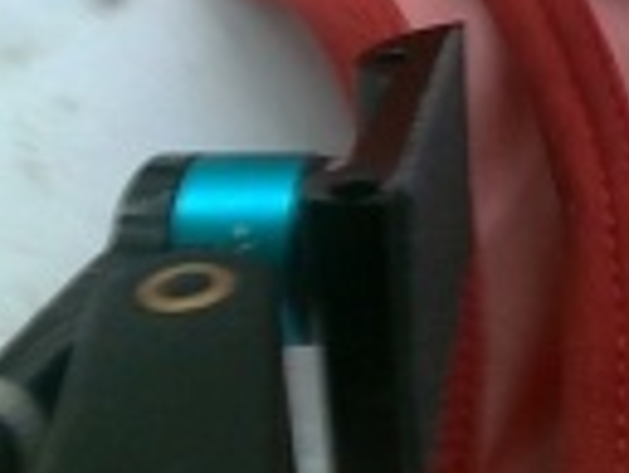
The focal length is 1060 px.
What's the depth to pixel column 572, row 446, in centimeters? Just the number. 9.2
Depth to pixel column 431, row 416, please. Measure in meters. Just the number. 0.086
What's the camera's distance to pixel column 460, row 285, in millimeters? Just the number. 95
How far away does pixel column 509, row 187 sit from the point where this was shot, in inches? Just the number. 4.1
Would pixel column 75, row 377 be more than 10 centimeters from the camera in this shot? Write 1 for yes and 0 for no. 0
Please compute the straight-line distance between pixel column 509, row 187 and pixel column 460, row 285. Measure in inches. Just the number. 0.6
